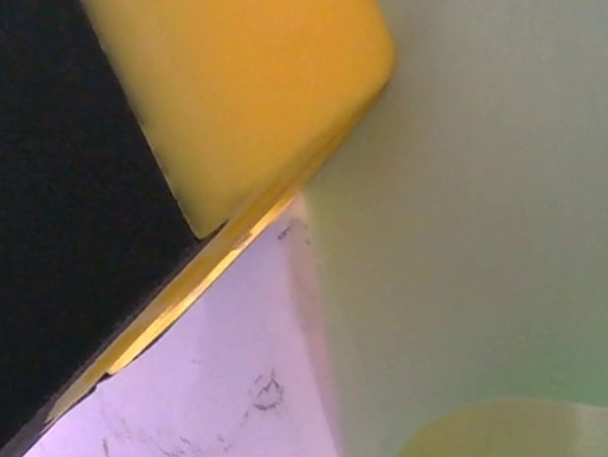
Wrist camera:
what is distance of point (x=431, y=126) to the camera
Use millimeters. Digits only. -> 88
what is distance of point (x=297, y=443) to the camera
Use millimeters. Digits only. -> 126
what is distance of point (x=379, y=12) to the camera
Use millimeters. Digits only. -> 86
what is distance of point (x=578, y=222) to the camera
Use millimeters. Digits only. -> 71
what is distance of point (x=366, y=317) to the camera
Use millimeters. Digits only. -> 104
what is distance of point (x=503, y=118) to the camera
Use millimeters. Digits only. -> 78
